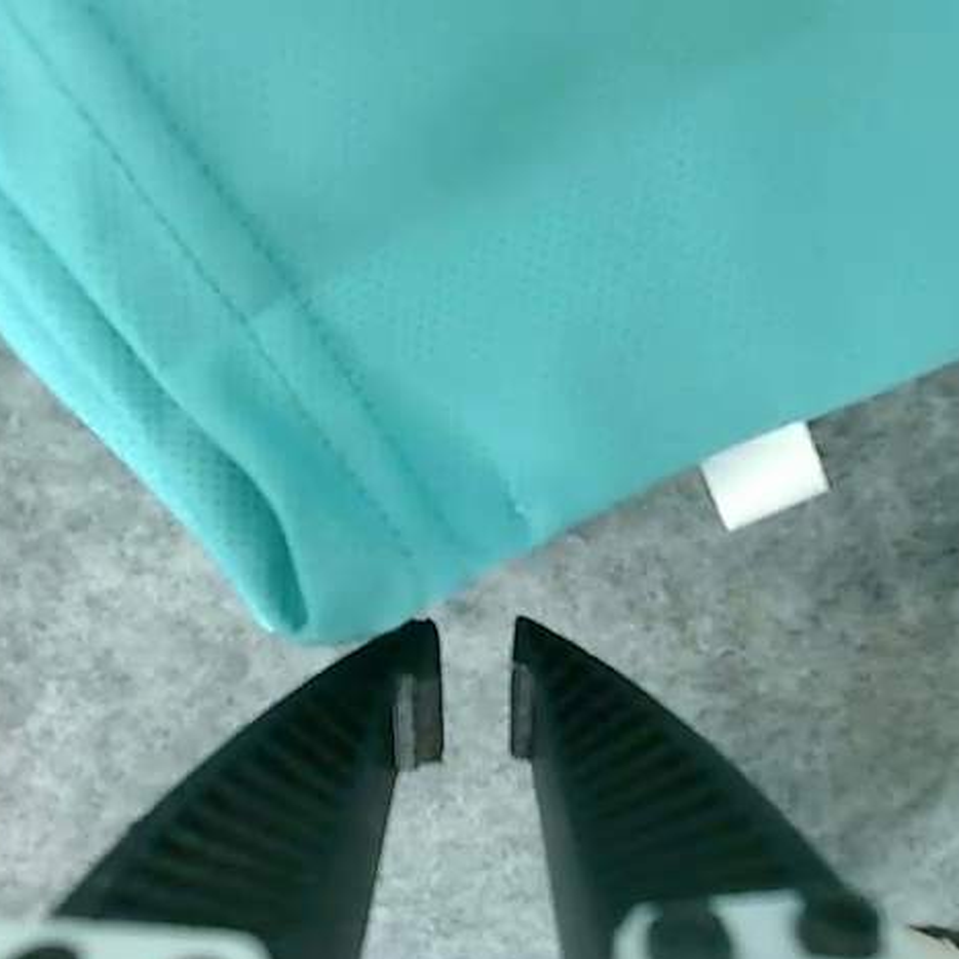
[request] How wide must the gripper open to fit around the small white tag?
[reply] Around 1.5 cm
